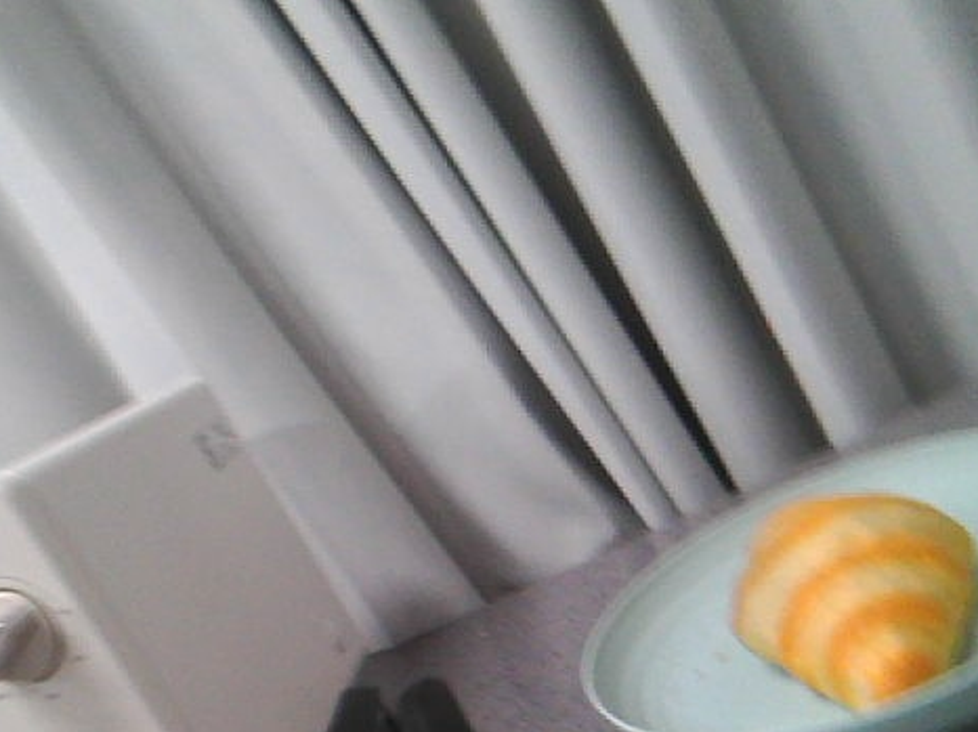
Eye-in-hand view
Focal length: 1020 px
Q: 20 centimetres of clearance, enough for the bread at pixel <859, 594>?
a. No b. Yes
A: b
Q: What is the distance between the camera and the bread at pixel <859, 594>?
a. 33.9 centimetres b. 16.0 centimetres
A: a
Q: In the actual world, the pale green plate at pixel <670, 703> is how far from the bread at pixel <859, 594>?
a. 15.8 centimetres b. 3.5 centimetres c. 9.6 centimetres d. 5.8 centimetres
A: c
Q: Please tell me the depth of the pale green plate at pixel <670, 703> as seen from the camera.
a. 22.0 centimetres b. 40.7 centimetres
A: b
